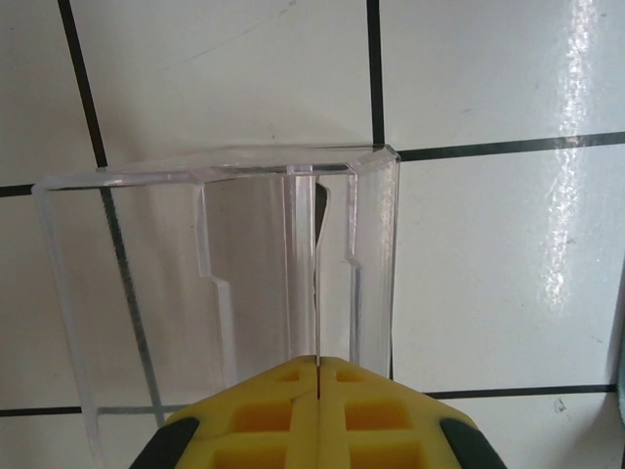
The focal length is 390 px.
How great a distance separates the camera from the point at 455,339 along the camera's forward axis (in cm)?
15.2

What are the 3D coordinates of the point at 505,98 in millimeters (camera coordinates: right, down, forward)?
(64, -46, 127)

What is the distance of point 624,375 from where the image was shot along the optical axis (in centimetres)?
15.0

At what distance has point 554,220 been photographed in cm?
13.7

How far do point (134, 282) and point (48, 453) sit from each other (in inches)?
4.07

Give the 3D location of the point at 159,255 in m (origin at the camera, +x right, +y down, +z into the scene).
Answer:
(-0.058, 0.007, 0.148)

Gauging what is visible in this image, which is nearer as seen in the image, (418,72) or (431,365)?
(418,72)

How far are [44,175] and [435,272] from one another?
150mm

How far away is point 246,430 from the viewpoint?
0.238ft

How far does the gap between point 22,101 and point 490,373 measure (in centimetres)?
20.4

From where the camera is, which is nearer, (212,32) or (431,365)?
(212,32)

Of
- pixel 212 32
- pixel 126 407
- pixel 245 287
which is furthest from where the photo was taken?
pixel 126 407

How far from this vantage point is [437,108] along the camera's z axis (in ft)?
0.422

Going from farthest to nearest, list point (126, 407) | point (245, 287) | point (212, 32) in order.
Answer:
point (126, 407), point (245, 287), point (212, 32)

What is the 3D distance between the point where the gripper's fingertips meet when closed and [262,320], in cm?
6.2

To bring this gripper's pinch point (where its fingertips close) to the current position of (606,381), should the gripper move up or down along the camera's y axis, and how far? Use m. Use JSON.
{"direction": "down", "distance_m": 0.024}

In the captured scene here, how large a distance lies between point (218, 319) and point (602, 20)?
16.5cm

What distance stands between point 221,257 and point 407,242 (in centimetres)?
7.0

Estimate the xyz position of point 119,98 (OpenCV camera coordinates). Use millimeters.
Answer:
(-66, -48, 133)

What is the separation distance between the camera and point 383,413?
2.78 inches

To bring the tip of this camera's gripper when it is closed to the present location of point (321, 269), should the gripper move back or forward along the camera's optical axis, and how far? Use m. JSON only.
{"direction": "forward", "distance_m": 0.051}

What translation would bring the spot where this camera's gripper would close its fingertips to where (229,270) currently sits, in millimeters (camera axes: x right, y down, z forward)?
(-32, -22, 53)

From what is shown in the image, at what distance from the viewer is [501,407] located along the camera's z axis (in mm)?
160

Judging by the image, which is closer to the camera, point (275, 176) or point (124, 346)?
point (275, 176)

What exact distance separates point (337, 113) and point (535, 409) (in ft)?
0.476

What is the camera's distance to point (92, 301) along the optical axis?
0.511 ft

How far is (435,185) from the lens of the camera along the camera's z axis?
13.6 centimetres
